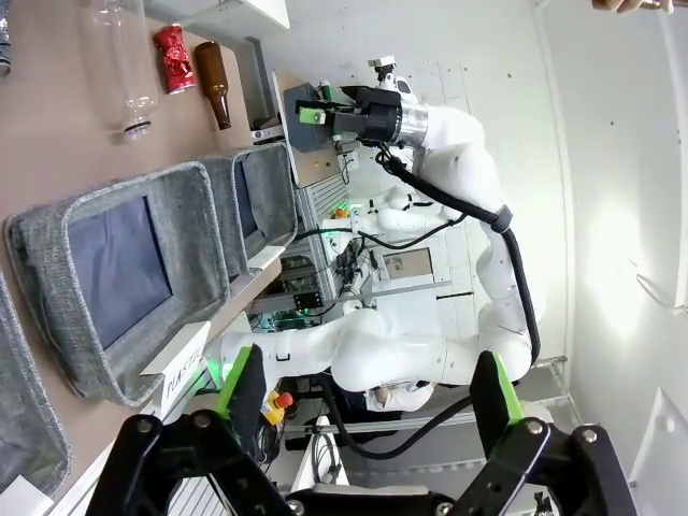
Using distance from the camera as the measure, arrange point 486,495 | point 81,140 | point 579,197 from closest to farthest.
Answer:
point 486,495
point 81,140
point 579,197

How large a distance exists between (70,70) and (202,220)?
11.80 inches

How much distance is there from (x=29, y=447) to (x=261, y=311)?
189.1 centimetres

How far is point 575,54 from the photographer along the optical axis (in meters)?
2.177

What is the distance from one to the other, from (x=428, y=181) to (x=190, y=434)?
2.061 ft

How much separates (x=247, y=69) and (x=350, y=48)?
0.891 m

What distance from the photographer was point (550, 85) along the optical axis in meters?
2.682

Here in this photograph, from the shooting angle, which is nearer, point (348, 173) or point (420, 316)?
point (420, 316)

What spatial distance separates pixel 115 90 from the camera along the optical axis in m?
0.472

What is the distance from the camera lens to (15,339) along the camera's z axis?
0.741ft

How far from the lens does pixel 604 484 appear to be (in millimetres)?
68

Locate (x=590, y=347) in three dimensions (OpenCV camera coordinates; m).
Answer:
(2.122, 0.722, 2.833)

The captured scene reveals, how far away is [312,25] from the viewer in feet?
9.581

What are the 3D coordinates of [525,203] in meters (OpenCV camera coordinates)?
(1.538, -0.509, 3.041)

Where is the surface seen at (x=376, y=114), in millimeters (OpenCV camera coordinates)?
(54, -245, 608)

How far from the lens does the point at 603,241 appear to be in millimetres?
2432

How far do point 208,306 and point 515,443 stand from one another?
0.545 meters

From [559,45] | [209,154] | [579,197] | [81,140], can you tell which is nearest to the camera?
[81,140]

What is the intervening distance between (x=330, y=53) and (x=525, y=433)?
3433mm

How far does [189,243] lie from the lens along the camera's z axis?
56.5cm

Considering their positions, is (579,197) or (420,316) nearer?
(420,316)

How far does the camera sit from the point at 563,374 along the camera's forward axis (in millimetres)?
3381
